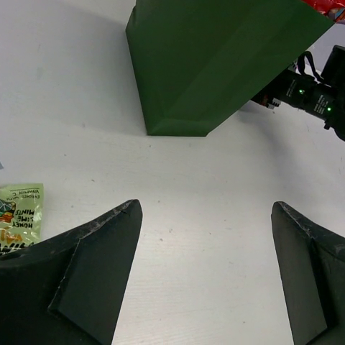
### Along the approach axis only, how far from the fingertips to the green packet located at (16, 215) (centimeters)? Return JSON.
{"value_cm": 7.3}

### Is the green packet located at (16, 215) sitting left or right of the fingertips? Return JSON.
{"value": "left"}

